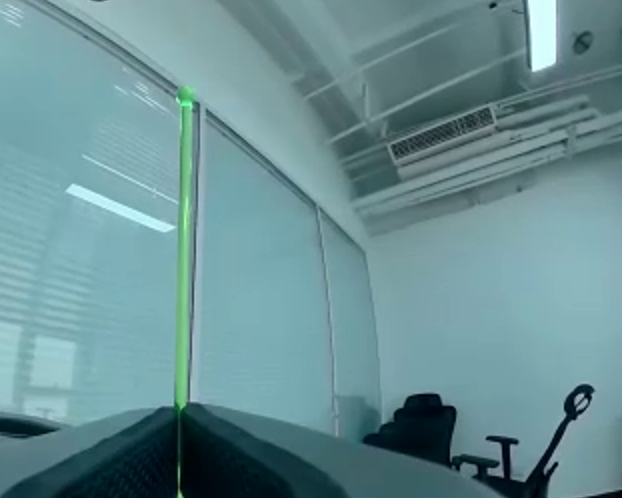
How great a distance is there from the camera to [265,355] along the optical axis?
1160mm

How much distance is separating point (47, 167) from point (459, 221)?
3.195 metres

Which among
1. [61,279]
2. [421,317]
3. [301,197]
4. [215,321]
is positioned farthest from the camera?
[421,317]

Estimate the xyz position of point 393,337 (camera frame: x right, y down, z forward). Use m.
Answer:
(0.775, 0.789, 2.890)

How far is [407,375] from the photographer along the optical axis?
2727 millimetres

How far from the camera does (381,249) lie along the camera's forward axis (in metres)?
3.240

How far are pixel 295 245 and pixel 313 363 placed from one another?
23.92 inches

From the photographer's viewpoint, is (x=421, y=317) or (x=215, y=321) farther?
(x=421, y=317)

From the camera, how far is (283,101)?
214.2 cm

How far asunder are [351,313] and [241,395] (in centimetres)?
132.5

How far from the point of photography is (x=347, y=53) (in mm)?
2252

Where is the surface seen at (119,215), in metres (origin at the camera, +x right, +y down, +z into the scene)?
(-0.513, -0.098, 0.708)

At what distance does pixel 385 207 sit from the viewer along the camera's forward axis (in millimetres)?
2963

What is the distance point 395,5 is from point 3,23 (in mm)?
2334

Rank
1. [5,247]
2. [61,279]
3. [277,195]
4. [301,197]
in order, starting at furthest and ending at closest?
[301,197], [277,195], [61,279], [5,247]

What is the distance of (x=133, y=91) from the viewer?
2.812ft

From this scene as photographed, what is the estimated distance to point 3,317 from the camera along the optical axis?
381mm

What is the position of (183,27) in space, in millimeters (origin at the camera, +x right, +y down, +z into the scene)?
(-560, -1167, 1267)

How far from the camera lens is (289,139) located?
1.996 m

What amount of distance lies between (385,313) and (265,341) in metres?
2.022

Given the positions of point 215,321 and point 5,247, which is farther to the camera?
point 215,321

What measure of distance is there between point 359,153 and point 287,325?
2.140 meters
